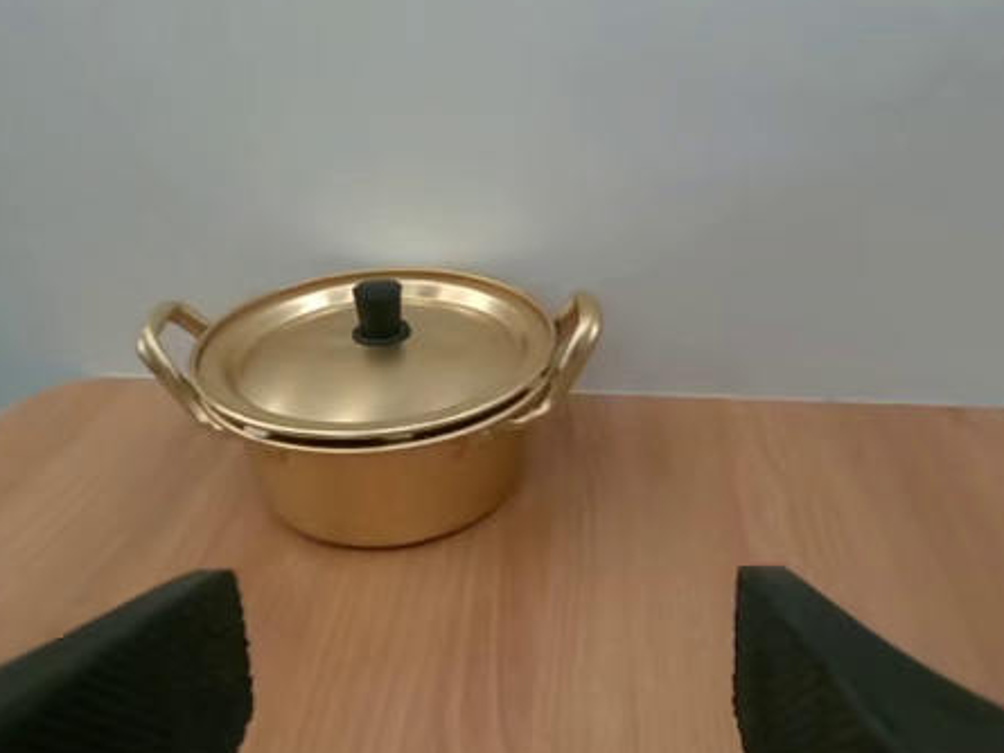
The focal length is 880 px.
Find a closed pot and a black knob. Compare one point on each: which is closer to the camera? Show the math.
Closed pot: pixel (384, 411), depth ≈ 36.7 cm
Black knob: pixel (382, 312), depth ≈ 40.3 cm
Comparison: 36.7 < 40.3
Closer: closed pot
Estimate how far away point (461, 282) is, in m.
0.475
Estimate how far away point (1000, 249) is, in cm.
47.1
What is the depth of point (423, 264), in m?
0.497
